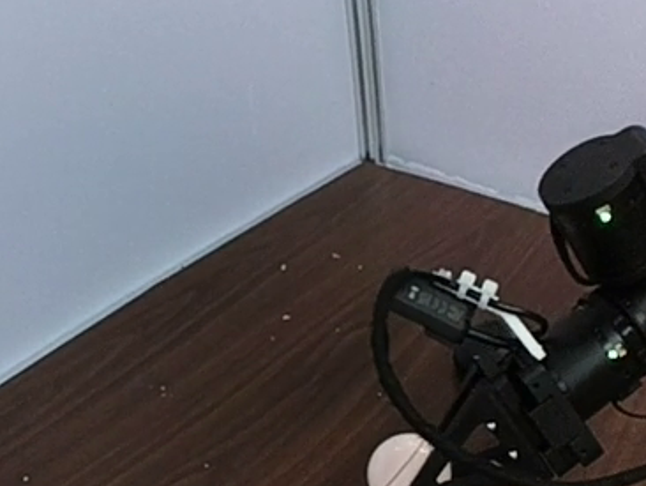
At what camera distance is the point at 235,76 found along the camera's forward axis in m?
0.677

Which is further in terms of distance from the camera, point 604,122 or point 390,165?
point 390,165

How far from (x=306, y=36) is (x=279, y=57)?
0.179ft

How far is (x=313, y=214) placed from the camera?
733 mm

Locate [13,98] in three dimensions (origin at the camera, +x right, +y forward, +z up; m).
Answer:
(-0.280, 0.485, 0.139)

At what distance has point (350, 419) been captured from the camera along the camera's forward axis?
44.5 cm

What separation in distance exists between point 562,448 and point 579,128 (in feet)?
1.641

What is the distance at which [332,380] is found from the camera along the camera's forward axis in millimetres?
484

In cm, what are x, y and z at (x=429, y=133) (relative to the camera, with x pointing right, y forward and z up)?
(15.3, 83.4, 15.7)

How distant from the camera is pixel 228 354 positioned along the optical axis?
0.525 m

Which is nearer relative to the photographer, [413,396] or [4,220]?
[413,396]

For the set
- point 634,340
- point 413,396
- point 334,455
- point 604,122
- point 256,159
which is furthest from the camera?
point 256,159

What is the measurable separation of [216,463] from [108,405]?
0.126 metres

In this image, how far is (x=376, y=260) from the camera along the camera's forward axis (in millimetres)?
633

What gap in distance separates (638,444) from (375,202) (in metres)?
0.446

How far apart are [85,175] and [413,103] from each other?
18.53 inches

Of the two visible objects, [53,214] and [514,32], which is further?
[514,32]

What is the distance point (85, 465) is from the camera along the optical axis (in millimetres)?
422

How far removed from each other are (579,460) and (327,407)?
0.231m

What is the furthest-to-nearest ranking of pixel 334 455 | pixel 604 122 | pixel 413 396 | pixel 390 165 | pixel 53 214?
pixel 390 165 → pixel 604 122 → pixel 53 214 → pixel 413 396 → pixel 334 455

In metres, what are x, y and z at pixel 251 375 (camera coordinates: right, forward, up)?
(-0.061, 0.497, -0.113)

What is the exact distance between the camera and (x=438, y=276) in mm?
312

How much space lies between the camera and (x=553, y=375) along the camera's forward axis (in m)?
0.285
